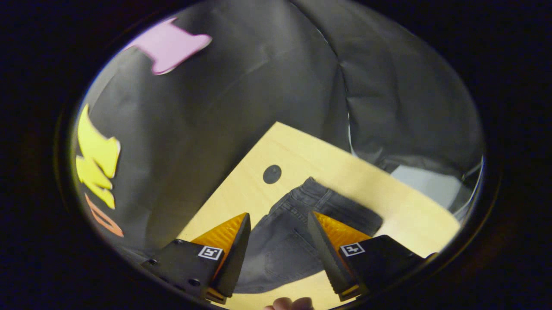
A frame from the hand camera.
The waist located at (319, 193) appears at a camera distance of 238 mm.
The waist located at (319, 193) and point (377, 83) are 575 mm apart.
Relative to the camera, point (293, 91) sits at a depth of 399 mm.
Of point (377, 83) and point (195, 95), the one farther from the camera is point (377, 83).
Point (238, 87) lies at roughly 318 mm from the camera.
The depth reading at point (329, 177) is 252 mm.
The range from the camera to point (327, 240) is 82 mm.
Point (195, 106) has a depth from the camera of 275 mm.
